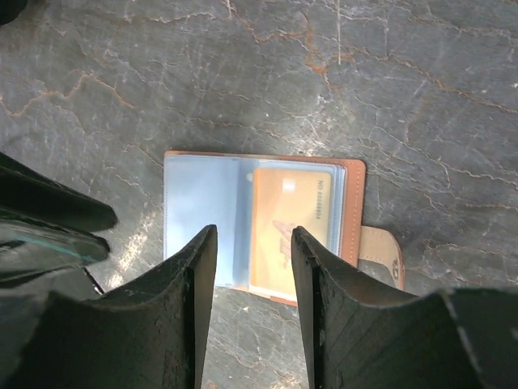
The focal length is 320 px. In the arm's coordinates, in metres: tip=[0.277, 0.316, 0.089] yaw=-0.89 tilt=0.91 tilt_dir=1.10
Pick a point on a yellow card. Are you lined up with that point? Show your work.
Yellow card: at (292, 198)
Spot straight below the gripper: (301, 214)
Error right in the image ≈ -0.007 m
Error up in the image ≈ 0.011 m
Image right, in the arm's axes = (cos(yaw), sin(yaw)) = (cos(-0.89), sin(-0.89)) = (0.629, -0.777)
Image up, in the arm's axes = (-sin(yaw), cos(yaw)) = (0.777, 0.629)
Move = error right · image right + error up · image up = -0.007 · (0.629, -0.777) + 0.011 · (0.777, 0.629) = (0.004, 0.012) m
New position = tip + move = (0.277, 0.316) + (0.004, 0.012) = (0.281, 0.328) m
Distance to move = √(0.004² + 0.012²) = 0.013 m
Lined up (within 0.02 m)? 0.013 < 0.02, so yes
